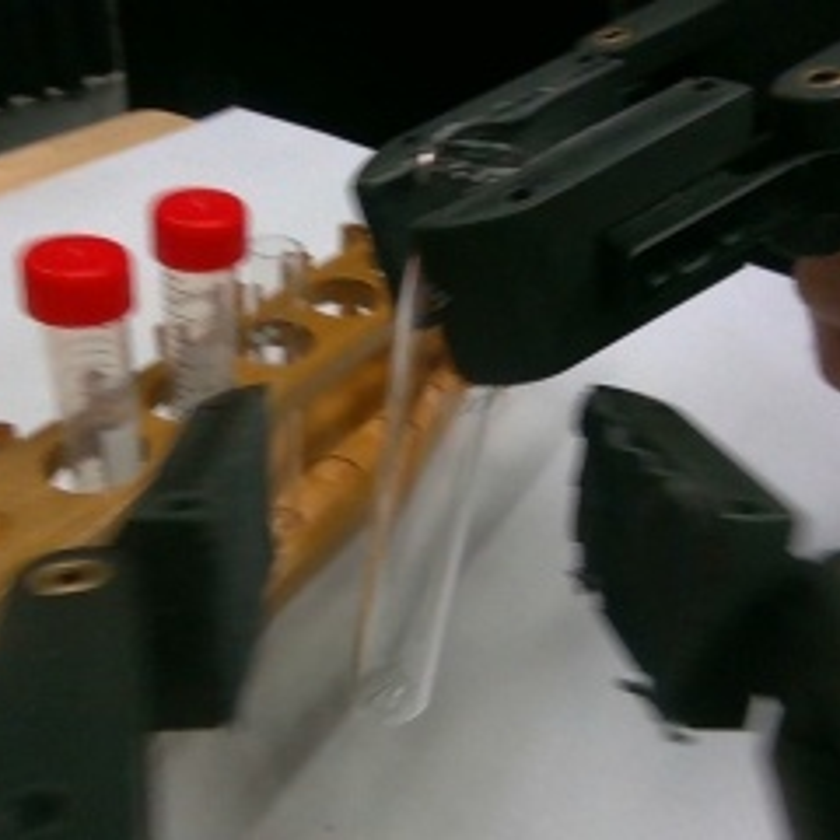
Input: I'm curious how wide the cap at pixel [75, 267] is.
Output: 18 millimeters
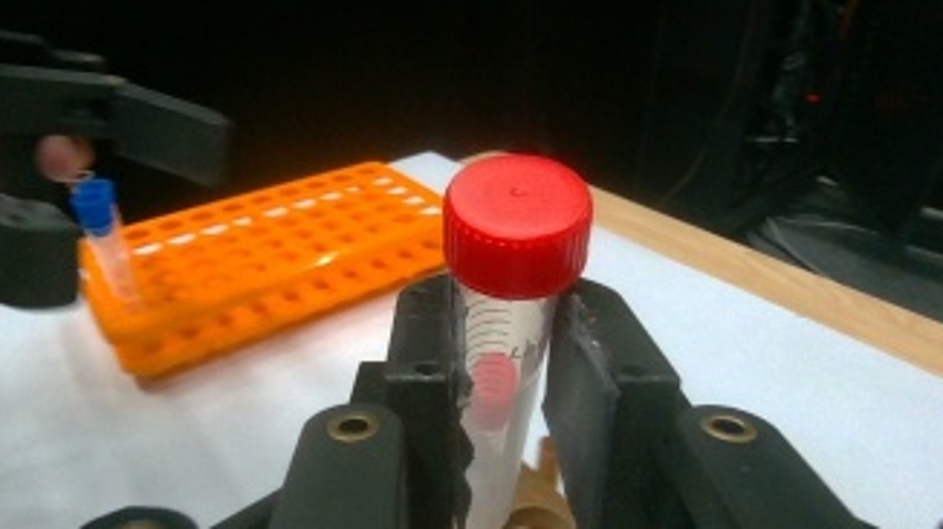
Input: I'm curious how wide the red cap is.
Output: 17 millimeters
